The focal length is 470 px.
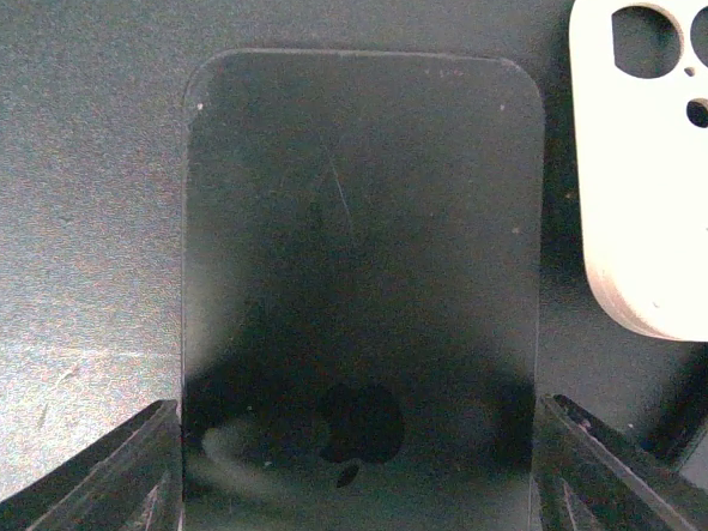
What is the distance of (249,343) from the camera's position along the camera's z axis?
0.301 feet

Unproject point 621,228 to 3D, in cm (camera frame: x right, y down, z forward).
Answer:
(5.0, -0.7, 8.8)

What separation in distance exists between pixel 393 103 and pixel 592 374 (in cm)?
7.2

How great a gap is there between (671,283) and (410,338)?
1.94 inches

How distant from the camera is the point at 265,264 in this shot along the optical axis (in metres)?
0.092

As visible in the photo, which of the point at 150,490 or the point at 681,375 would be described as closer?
the point at 150,490

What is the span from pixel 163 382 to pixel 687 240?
0.357 feet

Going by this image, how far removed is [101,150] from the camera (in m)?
0.096

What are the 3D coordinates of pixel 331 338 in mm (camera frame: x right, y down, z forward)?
(-5, 14, 93)

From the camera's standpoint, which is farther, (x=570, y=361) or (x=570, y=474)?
(x=570, y=361)

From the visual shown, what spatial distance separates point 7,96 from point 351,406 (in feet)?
0.314

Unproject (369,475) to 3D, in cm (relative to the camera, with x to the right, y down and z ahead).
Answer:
(0.3, 4.2, 9.3)

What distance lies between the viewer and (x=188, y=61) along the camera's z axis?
96 mm

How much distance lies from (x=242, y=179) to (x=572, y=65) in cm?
6.9

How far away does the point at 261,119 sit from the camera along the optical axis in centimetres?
9.3

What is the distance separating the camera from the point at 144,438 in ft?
0.255

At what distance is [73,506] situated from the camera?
0.060 m

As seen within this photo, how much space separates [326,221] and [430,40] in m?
0.044

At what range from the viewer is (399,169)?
94mm

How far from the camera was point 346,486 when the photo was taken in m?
0.093
